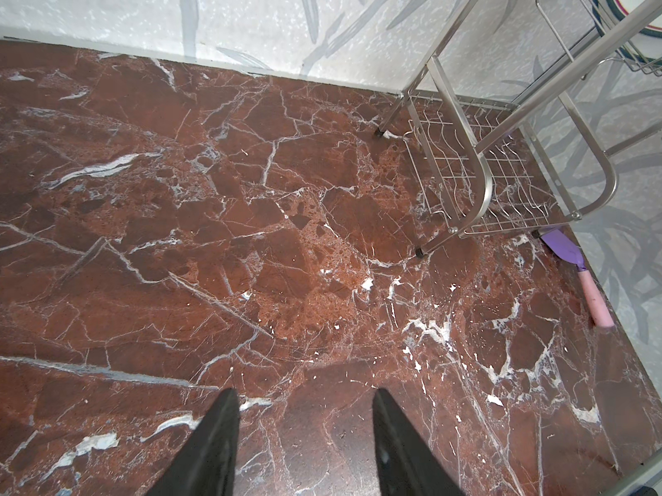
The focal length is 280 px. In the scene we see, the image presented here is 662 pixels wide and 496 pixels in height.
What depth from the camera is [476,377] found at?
0.427 metres

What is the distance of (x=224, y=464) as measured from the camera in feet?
0.254

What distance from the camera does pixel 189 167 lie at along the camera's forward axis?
36.4 cm

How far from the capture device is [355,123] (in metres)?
0.523

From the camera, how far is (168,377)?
0.275 meters

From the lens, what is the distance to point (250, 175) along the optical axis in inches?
15.66

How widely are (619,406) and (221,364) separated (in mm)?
671

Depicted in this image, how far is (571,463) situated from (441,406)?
0.232 m

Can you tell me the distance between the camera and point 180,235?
1.076 feet

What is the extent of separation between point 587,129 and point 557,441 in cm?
47.9

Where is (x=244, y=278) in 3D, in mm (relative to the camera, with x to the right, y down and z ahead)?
(-110, 36, 343)

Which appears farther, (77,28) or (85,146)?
(77,28)

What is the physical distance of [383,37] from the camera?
527mm

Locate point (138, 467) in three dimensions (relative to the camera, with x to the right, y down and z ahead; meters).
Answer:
(-0.178, 0.190, 0.244)

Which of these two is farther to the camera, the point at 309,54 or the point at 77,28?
the point at 309,54

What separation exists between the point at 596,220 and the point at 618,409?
0.376 meters

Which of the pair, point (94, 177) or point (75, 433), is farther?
point (94, 177)

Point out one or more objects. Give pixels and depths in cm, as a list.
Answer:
- pink-handled purple spatula (589, 287): 57.6 cm
